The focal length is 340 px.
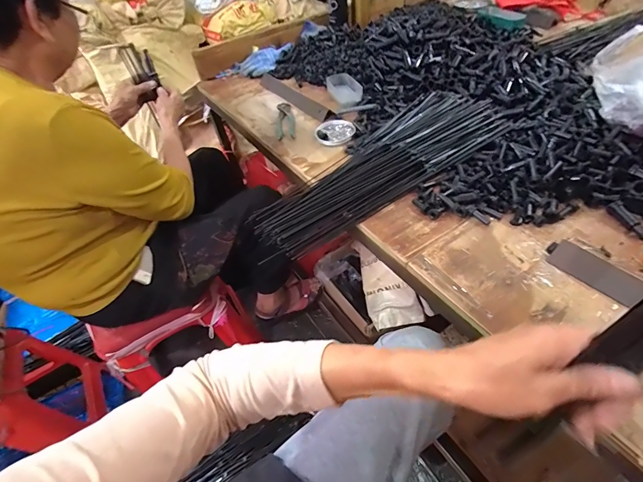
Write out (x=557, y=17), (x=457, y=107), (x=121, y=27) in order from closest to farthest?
(x=457, y=107) < (x=557, y=17) < (x=121, y=27)

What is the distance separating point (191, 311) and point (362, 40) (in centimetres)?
87.7

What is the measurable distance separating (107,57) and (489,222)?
71.10 inches

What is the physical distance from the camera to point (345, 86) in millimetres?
871

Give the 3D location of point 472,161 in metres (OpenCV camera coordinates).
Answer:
(0.280, -0.147, 0.630)

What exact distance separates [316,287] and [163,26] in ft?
5.62

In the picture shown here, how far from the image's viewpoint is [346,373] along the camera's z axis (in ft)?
0.94

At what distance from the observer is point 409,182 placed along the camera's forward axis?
2.031 feet

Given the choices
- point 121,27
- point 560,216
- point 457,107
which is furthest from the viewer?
point 121,27

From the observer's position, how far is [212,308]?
91.5 centimetres

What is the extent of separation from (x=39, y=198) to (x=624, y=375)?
713mm

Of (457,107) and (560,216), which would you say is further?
(457,107)

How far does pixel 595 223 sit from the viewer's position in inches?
20.86

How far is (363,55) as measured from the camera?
924 millimetres

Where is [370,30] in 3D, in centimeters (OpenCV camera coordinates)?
(14.7, -62.8, 101.2)

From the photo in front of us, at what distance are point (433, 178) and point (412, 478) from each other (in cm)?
82.5

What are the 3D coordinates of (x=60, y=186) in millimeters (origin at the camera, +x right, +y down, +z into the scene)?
(-403, -84, 526)

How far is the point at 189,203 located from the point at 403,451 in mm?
613

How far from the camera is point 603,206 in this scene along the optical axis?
533 mm

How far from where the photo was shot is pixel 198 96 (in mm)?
1193

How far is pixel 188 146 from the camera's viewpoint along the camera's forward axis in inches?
47.87

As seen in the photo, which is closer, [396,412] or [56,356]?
[396,412]
